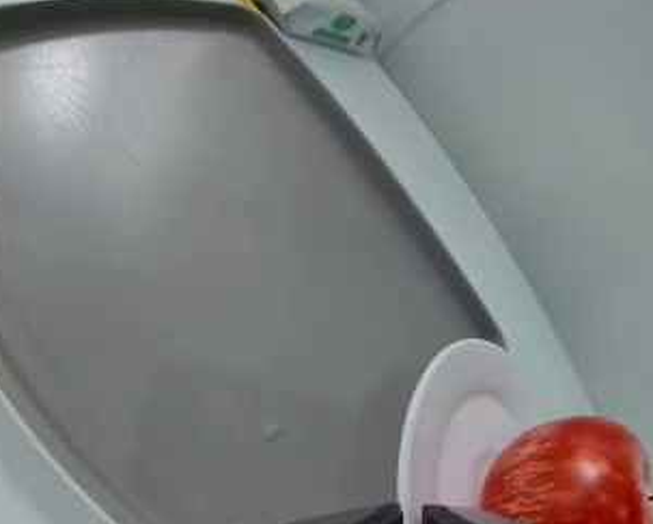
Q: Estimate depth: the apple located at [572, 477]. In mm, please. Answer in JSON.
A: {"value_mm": 77}
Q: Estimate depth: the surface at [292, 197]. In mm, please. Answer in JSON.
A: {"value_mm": 211}
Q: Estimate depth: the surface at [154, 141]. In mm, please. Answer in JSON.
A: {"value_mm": 172}
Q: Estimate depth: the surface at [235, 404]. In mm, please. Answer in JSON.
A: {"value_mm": 128}
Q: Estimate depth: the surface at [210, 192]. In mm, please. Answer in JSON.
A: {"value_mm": 177}
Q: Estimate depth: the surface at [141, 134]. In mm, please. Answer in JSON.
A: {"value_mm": 169}
